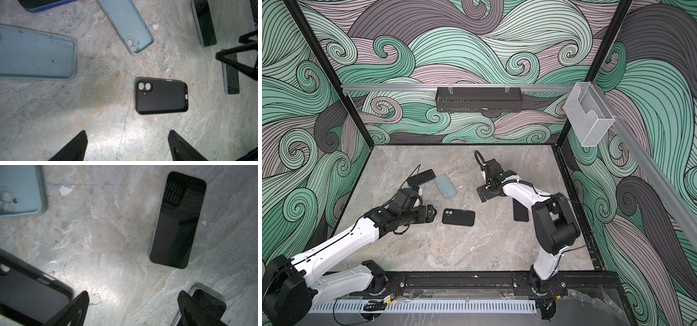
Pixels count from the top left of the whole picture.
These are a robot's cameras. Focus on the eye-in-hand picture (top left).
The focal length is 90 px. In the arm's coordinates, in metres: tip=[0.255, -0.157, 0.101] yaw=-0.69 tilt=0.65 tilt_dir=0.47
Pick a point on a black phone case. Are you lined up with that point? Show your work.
Black phone case: pixel (162, 96)
Spot straight below the gripper: (112, 115)
Error right in the picture ≈ 0.123 m
Error up in the picture ≈ 0.033 m
Picture right, in the arm's axes = (cos(yaw), sin(yaw)) = (cos(-0.69), sin(-0.69)) = (0.771, -0.637)
Picture up, in the arm's axes = (-sin(yaw), cos(yaw)) = (0.637, 0.771)
Move = error right * picture right + error up * picture up = 0.123 * (0.771, -0.637) + 0.033 * (0.637, 0.771) = (0.116, -0.053) m
Target = tip + move = (0.255, -0.157) + (0.116, -0.053) = (0.371, -0.210) m
Distance to move = sqrt(0.116^2 + (-0.053)^2) = 0.128 m
Lined up (within 0.02 m)? 0.128 >= 0.02, so no
